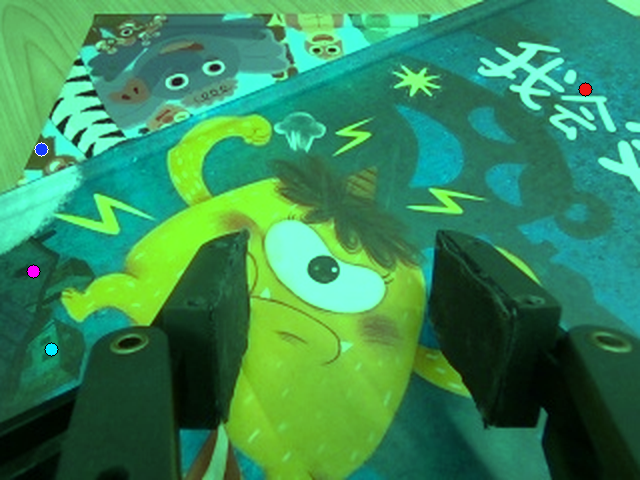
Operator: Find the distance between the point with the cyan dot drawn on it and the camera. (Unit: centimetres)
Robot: 10.3
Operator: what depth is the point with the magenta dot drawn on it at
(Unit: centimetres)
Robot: 11.4
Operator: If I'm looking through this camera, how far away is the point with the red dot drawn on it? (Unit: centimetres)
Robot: 15.4
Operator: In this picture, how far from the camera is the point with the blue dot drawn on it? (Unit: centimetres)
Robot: 14.7
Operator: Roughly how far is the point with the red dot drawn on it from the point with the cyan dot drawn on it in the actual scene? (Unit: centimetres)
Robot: 18.4
